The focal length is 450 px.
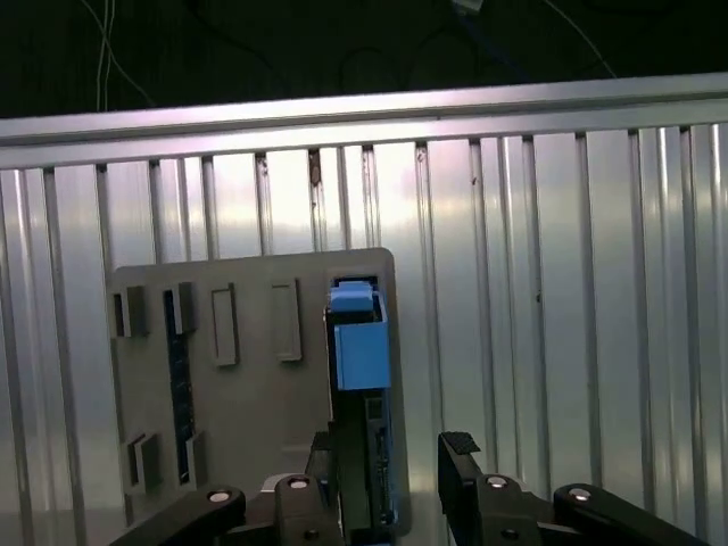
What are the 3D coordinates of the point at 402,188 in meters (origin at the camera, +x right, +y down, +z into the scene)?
(0.030, -0.067, 0.337)

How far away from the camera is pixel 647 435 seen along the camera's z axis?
345 millimetres

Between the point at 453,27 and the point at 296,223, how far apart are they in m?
1.04

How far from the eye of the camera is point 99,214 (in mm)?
336

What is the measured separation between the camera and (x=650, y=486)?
0.34m

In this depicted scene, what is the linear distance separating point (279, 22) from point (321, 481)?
1.27m

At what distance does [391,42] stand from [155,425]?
3.623ft

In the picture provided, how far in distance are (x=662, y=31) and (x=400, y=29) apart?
2.220 feet

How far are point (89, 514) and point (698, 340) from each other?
48.6 cm

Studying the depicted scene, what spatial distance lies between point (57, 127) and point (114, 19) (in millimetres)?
1079

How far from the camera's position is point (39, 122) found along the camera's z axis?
1.094 feet

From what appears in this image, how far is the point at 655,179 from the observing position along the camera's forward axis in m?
0.34

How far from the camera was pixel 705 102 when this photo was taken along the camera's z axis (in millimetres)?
334

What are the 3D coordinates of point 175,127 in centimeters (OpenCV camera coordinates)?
(-13.9, -11.2, 33.6)

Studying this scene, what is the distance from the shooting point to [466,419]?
34.1cm

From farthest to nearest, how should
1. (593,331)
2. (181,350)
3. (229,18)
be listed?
(229,18)
(593,331)
(181,350)

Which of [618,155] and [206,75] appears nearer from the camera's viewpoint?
[618,155]

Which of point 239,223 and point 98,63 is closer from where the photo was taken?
point 239,223

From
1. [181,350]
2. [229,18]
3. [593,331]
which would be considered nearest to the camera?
[181,350]

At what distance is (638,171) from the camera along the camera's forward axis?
339mm

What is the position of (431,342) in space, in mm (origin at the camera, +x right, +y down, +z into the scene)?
(53, 49, 343)

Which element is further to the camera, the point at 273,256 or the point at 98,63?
the point at 98,63

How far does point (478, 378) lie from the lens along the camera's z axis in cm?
34.1
